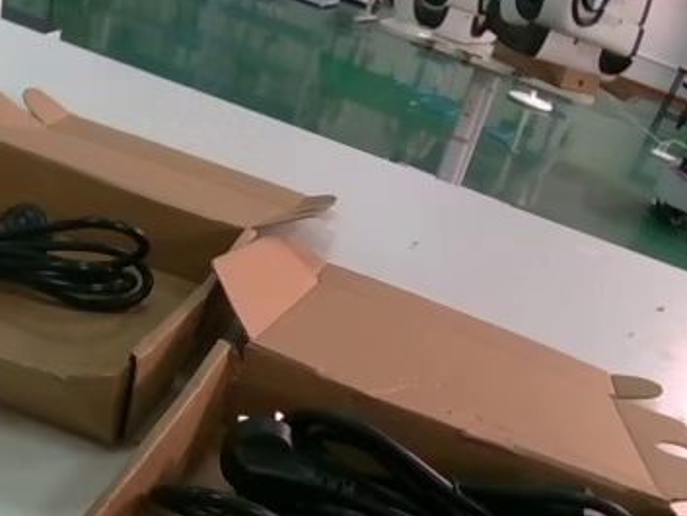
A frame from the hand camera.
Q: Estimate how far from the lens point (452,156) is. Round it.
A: 79 inches
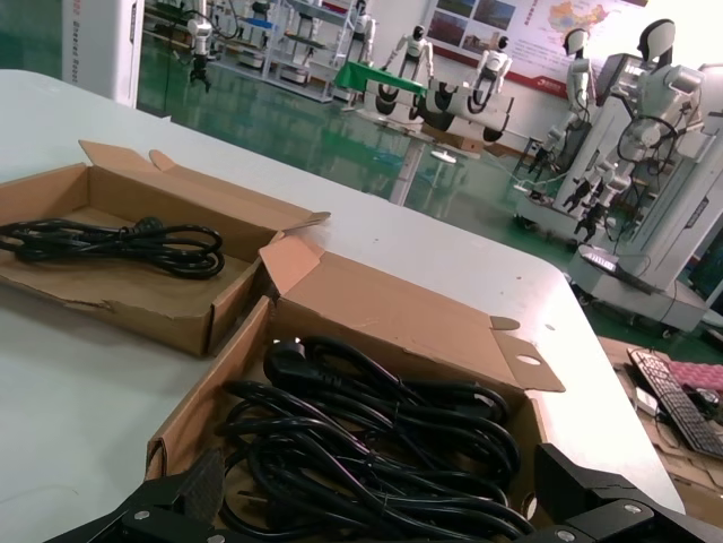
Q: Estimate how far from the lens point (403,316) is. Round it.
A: 18 inches
